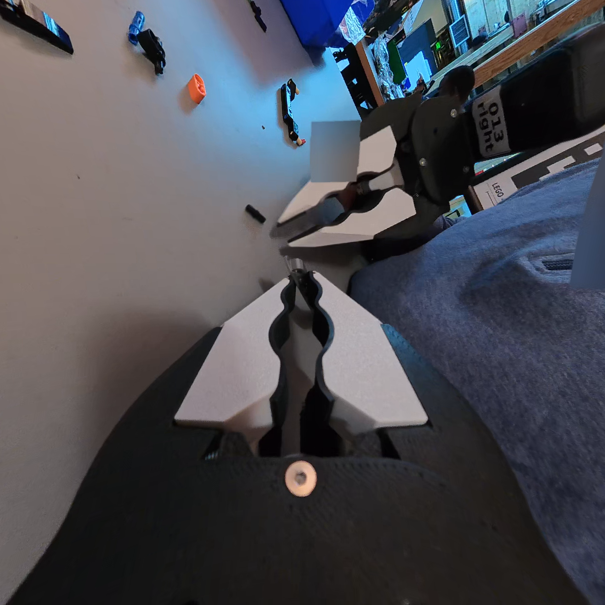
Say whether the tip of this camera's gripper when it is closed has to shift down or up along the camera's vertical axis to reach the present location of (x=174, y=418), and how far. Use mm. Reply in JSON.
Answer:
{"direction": "down", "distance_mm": 45}

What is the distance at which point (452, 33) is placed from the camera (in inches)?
184.77

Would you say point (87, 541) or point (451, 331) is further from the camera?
point (451, 331)

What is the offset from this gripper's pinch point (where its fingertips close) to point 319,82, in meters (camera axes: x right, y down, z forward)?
(0.027, -0.347, 0.265)

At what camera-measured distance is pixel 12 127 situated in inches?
3.65

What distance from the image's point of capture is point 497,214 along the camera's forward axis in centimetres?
24.3

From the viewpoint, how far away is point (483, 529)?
4.3cm

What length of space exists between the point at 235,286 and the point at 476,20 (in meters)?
7.362

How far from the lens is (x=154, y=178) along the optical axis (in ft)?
0.435

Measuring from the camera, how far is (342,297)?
11.0 centimetres

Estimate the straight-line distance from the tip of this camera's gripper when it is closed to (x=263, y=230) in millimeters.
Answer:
65

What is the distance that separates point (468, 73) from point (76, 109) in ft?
1.033

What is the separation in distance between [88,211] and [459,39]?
7285 millimetres

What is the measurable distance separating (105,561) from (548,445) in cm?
20.0

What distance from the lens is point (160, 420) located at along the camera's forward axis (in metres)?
0.064

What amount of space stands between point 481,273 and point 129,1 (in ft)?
1.004

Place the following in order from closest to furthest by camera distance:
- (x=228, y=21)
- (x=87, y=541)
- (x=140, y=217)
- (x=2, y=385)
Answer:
(x=87, y=541) → (x=2, y=385) → (x=140, y=217) → (x=228, y=21)

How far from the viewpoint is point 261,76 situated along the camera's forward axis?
0.259 m

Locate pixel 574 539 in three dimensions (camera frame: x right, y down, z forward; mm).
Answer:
(133, 116, 124)

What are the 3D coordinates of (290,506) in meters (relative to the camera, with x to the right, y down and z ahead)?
(-0.002, 0.037, 0.045)

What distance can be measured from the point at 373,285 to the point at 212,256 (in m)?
0.177

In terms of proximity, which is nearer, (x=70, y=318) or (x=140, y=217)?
(x=70, y=318)

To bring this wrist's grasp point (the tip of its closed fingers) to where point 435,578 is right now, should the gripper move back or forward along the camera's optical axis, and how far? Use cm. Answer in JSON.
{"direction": "back", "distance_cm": 11.4}

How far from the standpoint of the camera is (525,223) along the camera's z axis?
22.9 centimetres

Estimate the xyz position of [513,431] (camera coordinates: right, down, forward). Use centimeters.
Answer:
(12.5, 7.7, 15.1)

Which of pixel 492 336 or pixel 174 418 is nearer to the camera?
pixel 174 418

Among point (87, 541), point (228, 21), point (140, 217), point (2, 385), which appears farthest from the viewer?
point (228, 21)
